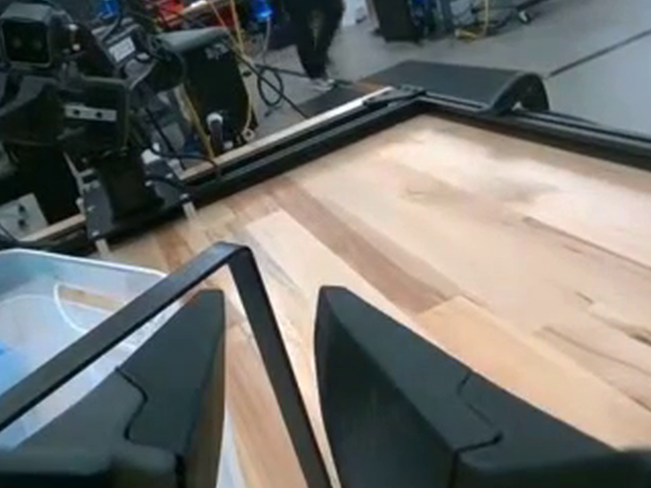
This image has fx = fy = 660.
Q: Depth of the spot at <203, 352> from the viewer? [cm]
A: 8.0 centimeters.
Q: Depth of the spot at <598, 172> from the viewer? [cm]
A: 56.9 centimeters.
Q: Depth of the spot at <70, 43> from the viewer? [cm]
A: 58.4 centimeters.
